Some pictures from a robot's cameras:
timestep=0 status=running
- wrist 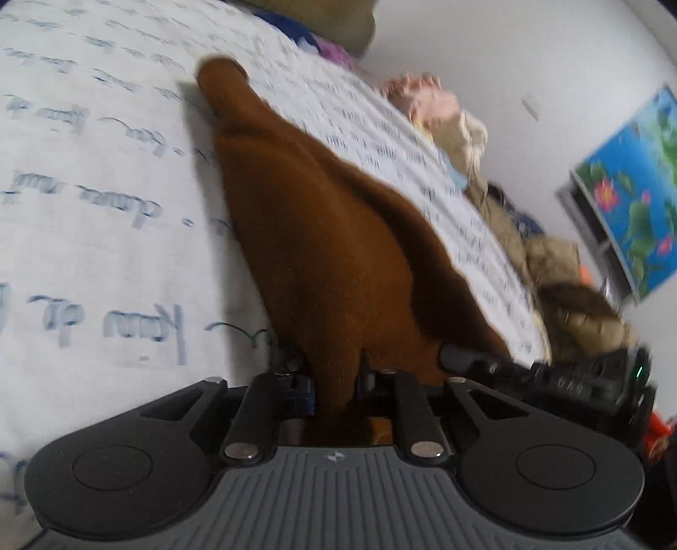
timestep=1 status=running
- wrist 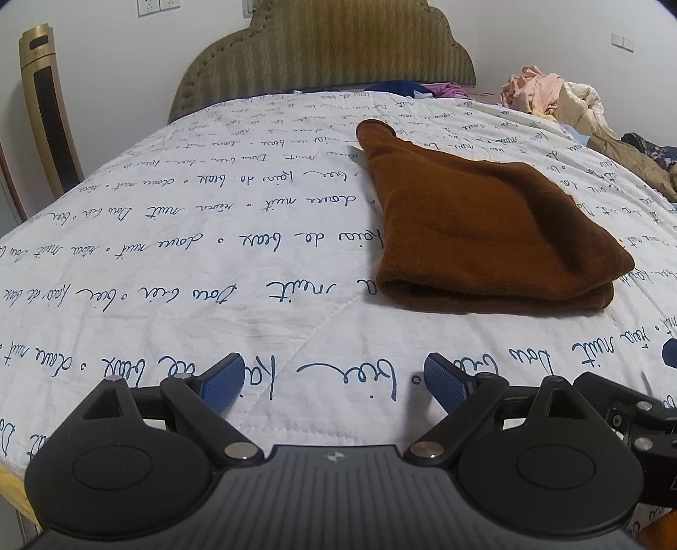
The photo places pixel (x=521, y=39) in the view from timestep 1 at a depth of 145.7 cm.
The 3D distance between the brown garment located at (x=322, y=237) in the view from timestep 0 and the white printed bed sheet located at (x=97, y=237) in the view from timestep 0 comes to 10.5 cm.
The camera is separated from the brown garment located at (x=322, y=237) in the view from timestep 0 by 13.7 cm.
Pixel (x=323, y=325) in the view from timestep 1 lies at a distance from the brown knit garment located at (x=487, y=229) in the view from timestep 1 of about 13.7 cm.
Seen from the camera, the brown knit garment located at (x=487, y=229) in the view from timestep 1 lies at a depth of 21.0 cm.
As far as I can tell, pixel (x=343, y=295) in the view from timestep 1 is 20.2 cm from the camera.
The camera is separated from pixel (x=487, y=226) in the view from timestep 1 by 21.3 cm.
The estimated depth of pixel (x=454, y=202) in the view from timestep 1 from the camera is 22.6 cm.
